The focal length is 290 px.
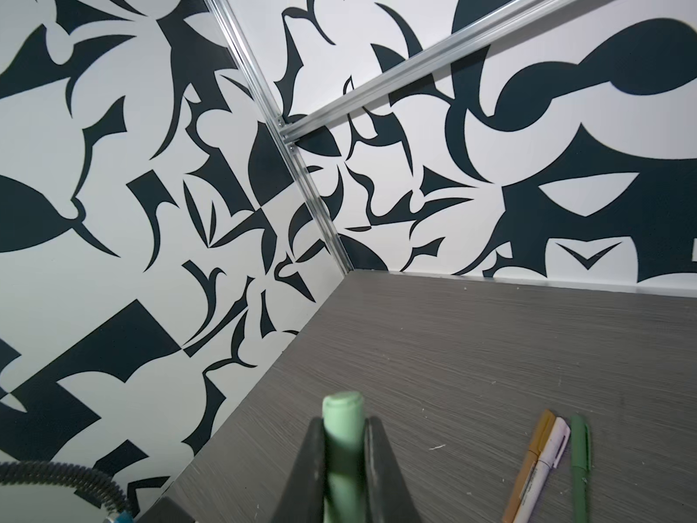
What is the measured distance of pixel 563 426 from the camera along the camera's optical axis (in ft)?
1.161

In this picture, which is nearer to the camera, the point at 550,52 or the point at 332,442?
the point at 332,442

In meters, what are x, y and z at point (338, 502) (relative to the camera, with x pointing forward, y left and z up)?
(0.083, 0.003, -0.064)

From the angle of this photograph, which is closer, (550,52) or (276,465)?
(550,52)

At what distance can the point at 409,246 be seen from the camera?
74.6cm

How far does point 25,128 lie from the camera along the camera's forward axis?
459 mm

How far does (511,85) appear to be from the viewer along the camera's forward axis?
439mm

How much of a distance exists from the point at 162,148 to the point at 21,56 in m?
0.212

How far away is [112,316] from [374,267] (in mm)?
622

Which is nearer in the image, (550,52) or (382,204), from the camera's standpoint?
(550,52)

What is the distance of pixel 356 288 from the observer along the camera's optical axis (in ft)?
2.632

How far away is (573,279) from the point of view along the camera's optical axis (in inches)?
21.33

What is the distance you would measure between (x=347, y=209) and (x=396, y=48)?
1.238 ft

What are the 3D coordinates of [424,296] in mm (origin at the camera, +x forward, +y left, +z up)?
(658, -169, -74)

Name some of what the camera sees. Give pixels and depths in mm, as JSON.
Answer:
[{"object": "pale green cap", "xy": [343, 410], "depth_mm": 89}]

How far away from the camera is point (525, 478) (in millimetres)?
332

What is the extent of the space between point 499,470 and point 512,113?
469 mm

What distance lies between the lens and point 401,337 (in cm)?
59.1
